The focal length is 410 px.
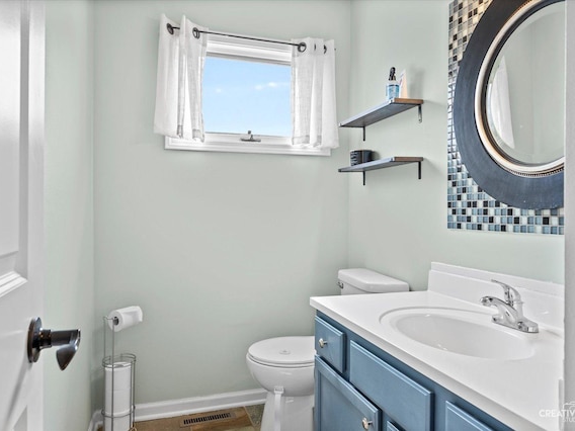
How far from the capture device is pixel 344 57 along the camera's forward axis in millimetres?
2717

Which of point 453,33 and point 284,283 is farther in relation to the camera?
point 284,283

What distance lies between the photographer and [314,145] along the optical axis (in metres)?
2.56

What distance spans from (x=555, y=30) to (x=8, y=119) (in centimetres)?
148

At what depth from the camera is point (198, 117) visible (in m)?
2.37

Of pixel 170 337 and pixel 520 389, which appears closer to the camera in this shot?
pixel 520 389

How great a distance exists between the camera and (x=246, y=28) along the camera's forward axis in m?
2.55

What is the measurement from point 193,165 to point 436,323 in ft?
5.40

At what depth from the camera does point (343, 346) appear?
1420mm

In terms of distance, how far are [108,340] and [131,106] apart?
1344 millimetres

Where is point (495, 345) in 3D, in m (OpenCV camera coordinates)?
(0.64, 0.40, 1.26)

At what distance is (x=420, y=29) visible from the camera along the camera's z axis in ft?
6.38

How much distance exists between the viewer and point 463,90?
162 cm

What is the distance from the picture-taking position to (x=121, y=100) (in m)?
2.34

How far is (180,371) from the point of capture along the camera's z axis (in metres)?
2.46

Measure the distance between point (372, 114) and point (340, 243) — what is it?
0.93 meters

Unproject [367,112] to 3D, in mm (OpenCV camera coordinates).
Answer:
(418, -533, 2113)

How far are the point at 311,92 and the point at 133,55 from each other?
3.50 feet

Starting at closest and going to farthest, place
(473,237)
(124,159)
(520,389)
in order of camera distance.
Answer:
(520,389), (473,237), (124,159)

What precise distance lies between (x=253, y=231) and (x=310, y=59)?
3.73ft

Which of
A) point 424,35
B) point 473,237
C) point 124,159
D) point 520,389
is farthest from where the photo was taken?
point 124,159

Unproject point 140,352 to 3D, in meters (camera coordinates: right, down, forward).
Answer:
(-0.85, 0.80, 2.39)

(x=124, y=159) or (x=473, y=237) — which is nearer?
(x=473, y=237)
